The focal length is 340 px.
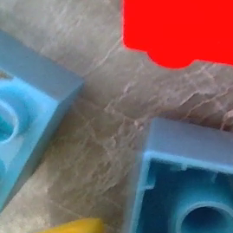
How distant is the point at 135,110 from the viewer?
85 millimetres

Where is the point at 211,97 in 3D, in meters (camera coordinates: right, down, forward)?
(0.023, -0.005, 0.080)

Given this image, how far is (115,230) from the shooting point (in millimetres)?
97

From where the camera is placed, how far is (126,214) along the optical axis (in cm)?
9.4

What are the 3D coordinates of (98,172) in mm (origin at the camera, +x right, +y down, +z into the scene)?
(-4, 15, 92)

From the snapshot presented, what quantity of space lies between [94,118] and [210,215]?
0.120 ft

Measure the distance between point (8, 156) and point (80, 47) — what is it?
2.9cm

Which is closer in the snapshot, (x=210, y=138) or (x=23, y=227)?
(x=210, y=138)

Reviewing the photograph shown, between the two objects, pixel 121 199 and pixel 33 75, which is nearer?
pixel 33 75

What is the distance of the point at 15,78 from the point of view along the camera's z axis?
67 millimetres

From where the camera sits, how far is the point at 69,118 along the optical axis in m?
0.09

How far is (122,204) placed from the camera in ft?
0.31

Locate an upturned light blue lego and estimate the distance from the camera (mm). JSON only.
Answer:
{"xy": [211, 220], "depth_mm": 69}

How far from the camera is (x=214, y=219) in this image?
69mm

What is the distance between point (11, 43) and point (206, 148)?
0.159ft

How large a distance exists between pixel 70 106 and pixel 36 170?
21 millimetres

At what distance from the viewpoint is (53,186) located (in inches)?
3.77
